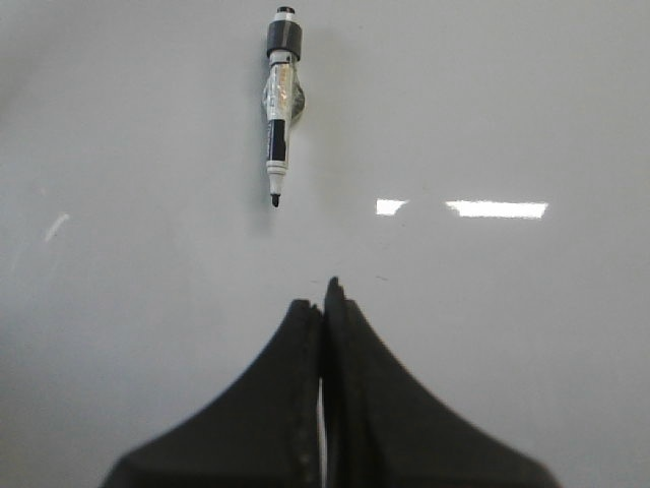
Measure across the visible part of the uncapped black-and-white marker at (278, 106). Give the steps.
True size ≈ 3.0 cm
Edges: (263, 106), (304, 106)
Size in pixels = 304 - 263 = 41 px
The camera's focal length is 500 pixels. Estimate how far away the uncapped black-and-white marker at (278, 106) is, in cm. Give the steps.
Depth = focal length × true size / size in pixels = 500 × 3.0 / 41 = 36.6 cm
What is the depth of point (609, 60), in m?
0.349
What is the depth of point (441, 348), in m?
0.346
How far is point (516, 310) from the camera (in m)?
0.344
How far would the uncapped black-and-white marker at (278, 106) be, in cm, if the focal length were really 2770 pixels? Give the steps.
Depth = focal length × true size / size in pixels = 2770 × 3.0 / 41 = 202.7 cm
